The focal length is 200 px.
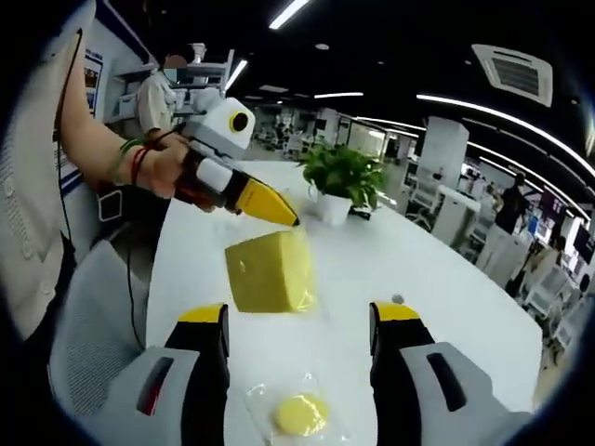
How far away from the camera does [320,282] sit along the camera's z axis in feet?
1.64

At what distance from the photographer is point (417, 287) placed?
50.7 cm

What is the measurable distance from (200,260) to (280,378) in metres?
0.37

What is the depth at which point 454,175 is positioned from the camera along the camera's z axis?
386.8cm

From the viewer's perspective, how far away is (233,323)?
34.2 cm

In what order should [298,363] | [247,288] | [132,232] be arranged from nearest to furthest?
[247,288] → [298,363] → [132,232]

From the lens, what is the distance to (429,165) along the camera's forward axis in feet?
14.30

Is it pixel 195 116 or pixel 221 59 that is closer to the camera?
pixel 195 116

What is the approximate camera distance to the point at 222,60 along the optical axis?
2675 millimetres

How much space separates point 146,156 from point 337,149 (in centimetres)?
62.9

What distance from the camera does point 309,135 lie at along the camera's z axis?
5.85 meters

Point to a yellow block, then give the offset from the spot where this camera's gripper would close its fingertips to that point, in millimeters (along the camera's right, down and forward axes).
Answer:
[269,272], offset (-36, -11, 31)

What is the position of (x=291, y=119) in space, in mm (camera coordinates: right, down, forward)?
(-242, -3234, 5733)

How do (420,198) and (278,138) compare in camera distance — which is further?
(278,138)

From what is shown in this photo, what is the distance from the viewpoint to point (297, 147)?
19.314 feet

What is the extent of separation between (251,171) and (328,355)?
1343 mm

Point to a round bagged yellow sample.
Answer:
(299,413)

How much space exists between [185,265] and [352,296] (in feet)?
1.48

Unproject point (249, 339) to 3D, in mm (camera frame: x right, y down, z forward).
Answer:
(-95, 230, 318)
